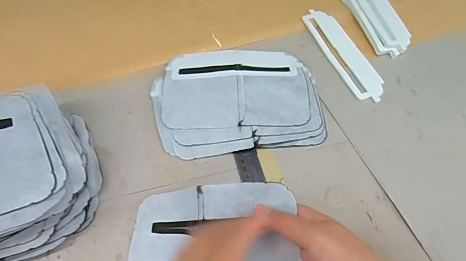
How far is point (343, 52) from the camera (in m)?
0.47
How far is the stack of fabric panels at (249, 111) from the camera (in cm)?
42.4
